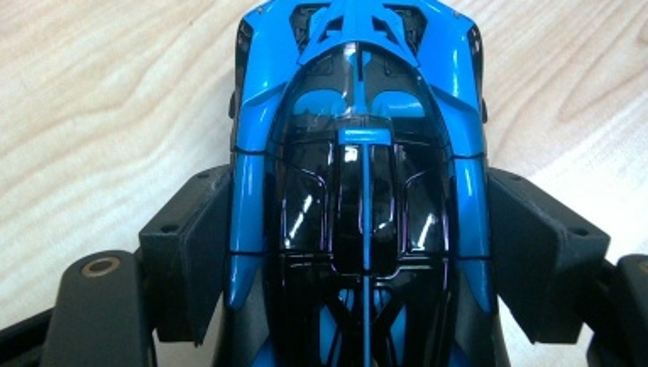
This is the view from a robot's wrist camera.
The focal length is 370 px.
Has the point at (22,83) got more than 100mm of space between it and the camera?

yep

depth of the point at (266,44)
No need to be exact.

Looks like 92mm.

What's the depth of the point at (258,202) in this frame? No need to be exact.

It's roughly 84mm from the lens.

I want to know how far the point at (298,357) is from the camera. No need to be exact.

About 77mm.

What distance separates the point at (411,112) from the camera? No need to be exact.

Its depth is about 85mm.

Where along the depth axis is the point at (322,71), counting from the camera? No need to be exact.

I'd say 88mm.

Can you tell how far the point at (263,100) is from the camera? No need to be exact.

About 88mm from the camera.

